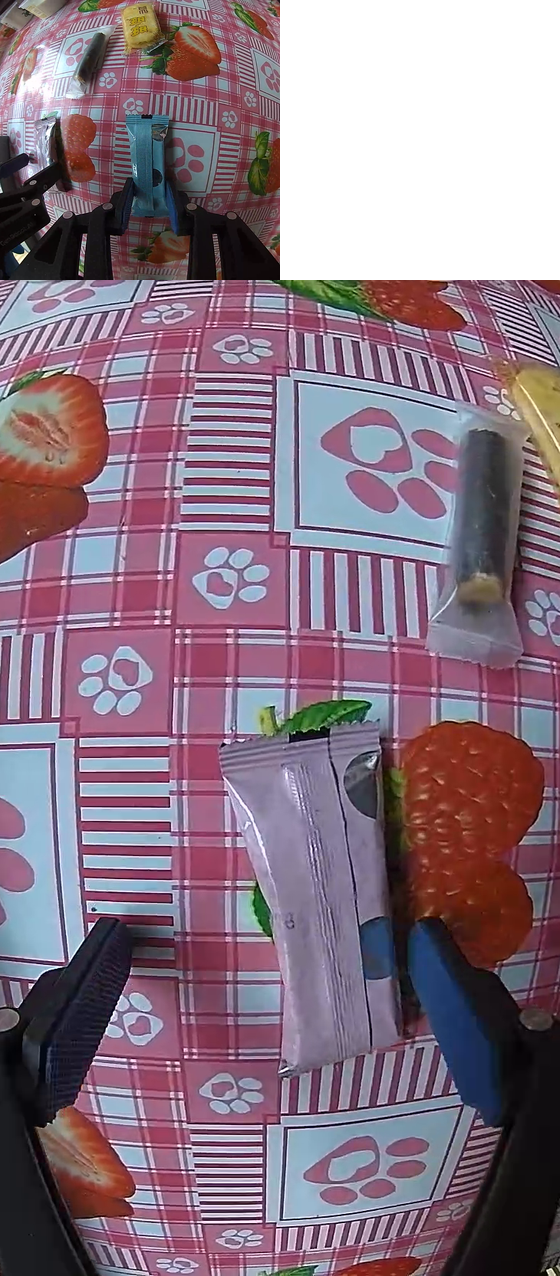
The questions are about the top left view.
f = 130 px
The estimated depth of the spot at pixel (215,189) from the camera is 0.11 m.
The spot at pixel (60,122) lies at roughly 0.12 m from the camera.
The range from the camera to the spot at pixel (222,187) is 0.11 m.
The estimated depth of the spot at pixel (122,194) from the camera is 0.09 m.
